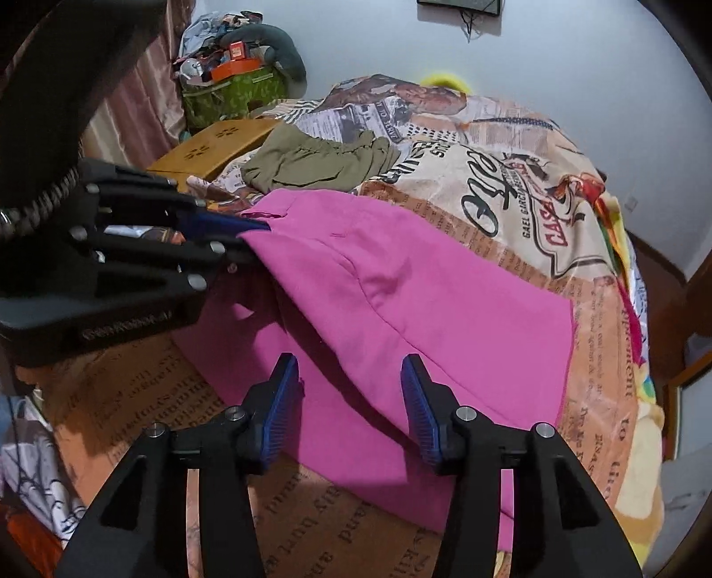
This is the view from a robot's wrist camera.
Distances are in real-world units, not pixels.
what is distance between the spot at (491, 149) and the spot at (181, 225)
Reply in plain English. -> Measured in 3D, the distance from the spot at (491, 149) to the spot at (181, 225) is 59.4 cm.
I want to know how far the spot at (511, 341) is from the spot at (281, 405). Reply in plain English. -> Going straight from the spot at (511, 341) to the spot at (281, 405) covers 14.7 cm.
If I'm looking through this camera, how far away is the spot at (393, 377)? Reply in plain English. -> Measured from the camera, the spot at (393, 377) is 11.7 cm away.
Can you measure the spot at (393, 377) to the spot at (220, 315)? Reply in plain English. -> The straight-line distance between the spot at (393, 377) and the spot at (220, 315) is 10.1 cm.
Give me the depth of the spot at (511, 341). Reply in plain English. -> The distance from the camera to the spot at (511, 341) is 15.4 cm.
